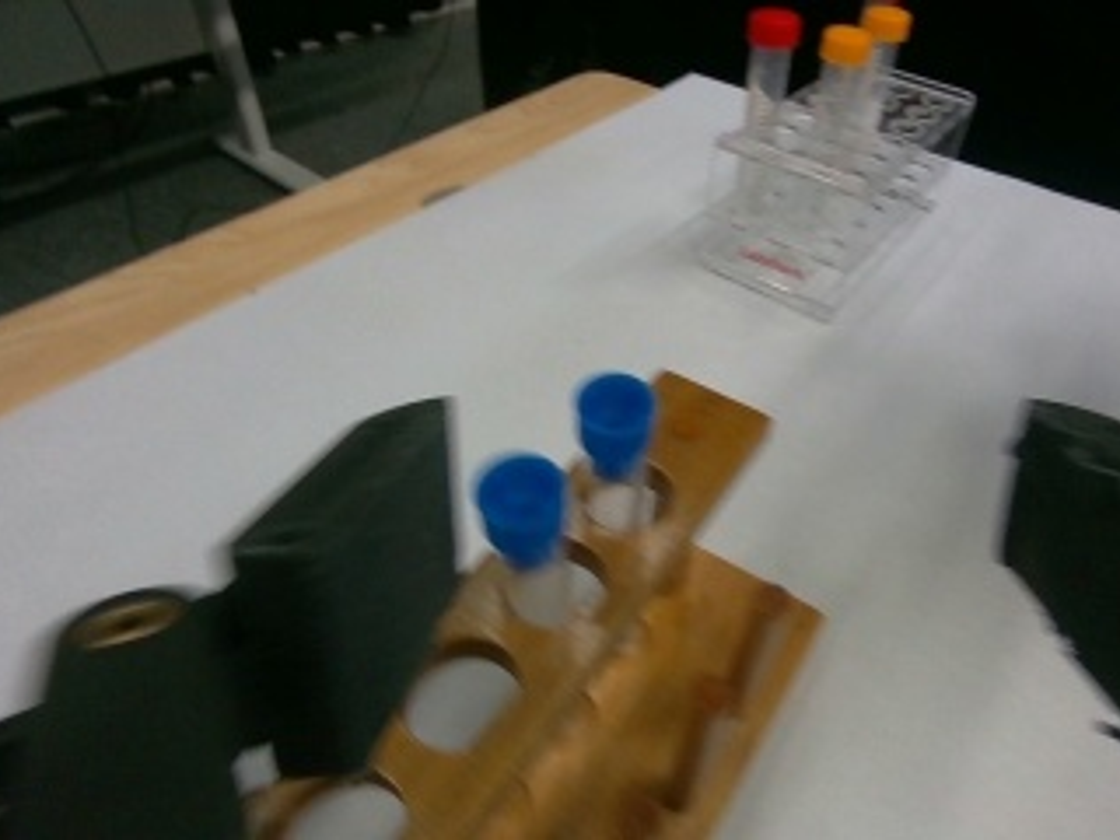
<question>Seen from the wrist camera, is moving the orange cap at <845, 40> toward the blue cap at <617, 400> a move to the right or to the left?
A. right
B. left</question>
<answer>B.</answer>
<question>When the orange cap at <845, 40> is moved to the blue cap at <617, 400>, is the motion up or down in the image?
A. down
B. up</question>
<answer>A.</answer>
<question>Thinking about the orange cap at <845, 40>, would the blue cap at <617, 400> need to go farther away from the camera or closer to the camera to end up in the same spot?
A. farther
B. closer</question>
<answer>A.</answer>
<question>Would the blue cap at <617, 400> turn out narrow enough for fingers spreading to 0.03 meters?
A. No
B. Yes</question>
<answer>B.</answer>
